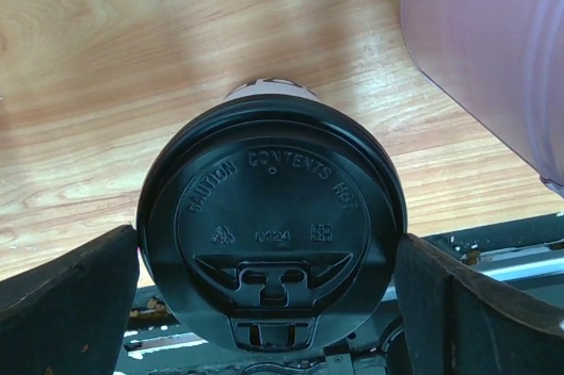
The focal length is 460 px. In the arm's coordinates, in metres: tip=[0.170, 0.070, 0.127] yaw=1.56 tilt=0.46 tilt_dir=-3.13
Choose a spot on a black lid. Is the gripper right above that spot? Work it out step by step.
Black lid: at (273, 215)
Going straight down, the gripper lands at: (265, 237)
Gap right in the picture ~ 0.003 m
Gap up in the picture ~ 0.010 m
Picture right, in the arm's axes = (cos(yaw), sin(yaw)) = (cos(1.56), sin(1.56)) = (0.011, 1.000)
Picture up, in the arm's axes = (-sin(yaw), cos(yaw)) = (-1.000, 0.011)
Move = gap right * picture right + gap up * picture up = 0.003 * (0.011, 1.000) + 0.010 * (-1.000, 0.011) = (-0.010, 0.003) m
New position = tip + move = (0.170, 0.070) + (-0.010, 0.003) = (0.160, 0.073) m
Length of the move = sqrt((-0.010)**2 + 0.003**2) = 0.010 m
Lined up (within 0.02 m)? 0.010 < 0.02, so yes
